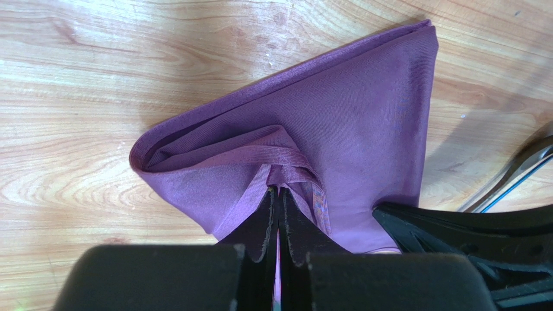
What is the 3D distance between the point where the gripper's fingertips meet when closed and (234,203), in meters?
0.03

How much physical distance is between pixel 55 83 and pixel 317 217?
162 mm

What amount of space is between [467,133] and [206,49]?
0.622 ft

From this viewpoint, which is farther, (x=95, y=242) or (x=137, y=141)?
(x=95, y=242)

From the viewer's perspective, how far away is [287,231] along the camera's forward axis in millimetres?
88

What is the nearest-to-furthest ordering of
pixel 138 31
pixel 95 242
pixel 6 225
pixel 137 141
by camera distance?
pixel 138 31 < pixel 137 141 < pixel 6 225 < pixel 95 242

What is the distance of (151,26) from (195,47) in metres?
0.02

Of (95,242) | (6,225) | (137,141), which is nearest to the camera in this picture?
(137,141)

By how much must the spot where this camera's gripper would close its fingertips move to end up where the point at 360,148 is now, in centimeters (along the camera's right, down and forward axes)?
(5.2, -2.5, 2.9)

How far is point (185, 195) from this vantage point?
150mm

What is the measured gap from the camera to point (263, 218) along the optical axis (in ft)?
0.33

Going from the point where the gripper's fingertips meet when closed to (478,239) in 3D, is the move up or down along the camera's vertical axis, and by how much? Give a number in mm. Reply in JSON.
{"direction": "down", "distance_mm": 30}

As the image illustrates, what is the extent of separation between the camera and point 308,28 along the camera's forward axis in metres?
0.12

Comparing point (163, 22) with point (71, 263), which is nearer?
point (163, 22)

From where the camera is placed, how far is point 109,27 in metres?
0.10

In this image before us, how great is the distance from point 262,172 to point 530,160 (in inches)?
9.40

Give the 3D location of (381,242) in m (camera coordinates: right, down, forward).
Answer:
(0.103, 0.085, 0.285)

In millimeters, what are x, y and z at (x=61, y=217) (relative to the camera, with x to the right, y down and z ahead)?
(-127, 34, 162)

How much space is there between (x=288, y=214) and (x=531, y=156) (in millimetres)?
242

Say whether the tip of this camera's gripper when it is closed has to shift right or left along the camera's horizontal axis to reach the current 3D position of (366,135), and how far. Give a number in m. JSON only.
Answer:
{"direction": "right", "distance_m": 0.053}

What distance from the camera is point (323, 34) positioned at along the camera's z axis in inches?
4.86

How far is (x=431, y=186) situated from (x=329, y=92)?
0.16 meters

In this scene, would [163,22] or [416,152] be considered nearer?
[163,22]

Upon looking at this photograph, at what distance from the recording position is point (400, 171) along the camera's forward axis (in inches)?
8.03

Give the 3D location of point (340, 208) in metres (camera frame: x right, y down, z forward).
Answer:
(0.048, 0.040, 0.224)

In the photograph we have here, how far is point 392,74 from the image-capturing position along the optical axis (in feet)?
0.47

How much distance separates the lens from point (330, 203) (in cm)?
21.5
